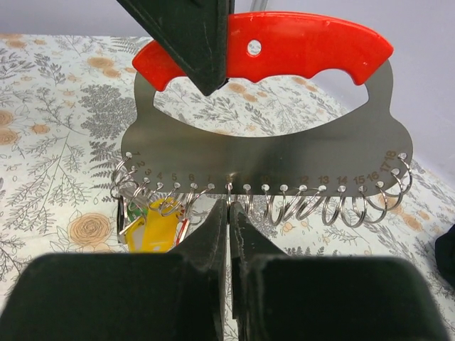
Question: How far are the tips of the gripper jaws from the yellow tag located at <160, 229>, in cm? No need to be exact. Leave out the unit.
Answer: 5

